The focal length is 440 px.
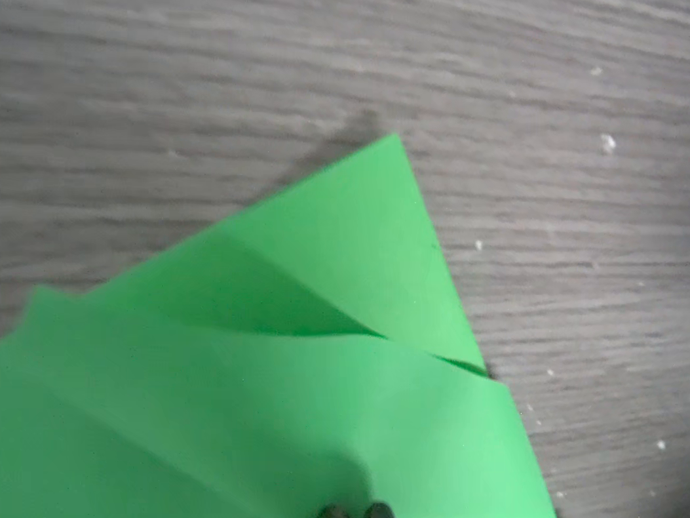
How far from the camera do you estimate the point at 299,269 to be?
8.3 centimetres

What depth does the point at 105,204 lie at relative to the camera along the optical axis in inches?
2.94

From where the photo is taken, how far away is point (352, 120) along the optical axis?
8.4 centimetres

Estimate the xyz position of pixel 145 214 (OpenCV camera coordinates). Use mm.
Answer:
(-34, -7, 76)

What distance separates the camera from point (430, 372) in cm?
9.3

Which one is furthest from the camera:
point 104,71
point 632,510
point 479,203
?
point 632,510

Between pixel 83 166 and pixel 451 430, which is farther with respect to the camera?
pixel 451 430

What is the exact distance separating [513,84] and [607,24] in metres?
0.03

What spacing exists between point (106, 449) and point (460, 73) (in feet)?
0.31

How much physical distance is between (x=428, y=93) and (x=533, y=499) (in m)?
0.10

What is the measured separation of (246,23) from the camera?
0.08 metres

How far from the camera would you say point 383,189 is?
0.09 metres

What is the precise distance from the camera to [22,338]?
0.07m

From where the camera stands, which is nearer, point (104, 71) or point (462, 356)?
point (104, 71)

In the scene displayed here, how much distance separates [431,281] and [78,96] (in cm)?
7.0

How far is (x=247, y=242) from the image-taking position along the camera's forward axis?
8.0cm

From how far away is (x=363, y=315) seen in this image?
0.289 ft

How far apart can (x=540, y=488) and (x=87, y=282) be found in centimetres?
11.1

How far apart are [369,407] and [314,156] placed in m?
0.05

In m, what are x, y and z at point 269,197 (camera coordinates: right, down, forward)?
(-0.014, -0.010, 0.082)

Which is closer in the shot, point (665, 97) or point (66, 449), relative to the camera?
point (66, 449)

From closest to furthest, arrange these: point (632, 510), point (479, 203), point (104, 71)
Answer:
1. point (104, 71)
2. point (479, 203)
3. point (632, 510)

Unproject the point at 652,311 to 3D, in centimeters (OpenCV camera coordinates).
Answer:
(8.1, 1.3, 11.3)
